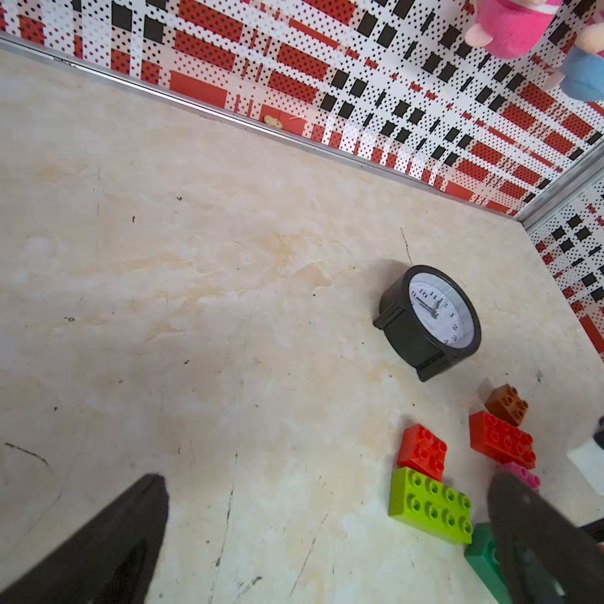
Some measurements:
1. With pixel x growing to the right, is the gripper's x-coordinate larger or smaller than the plush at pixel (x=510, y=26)'s in the camera image?
smaller
2. With image rows numbered from the top starting at zero, is the row number of the black round clock smaller than that of the red block at pixel (x=423, y=451)?
yes
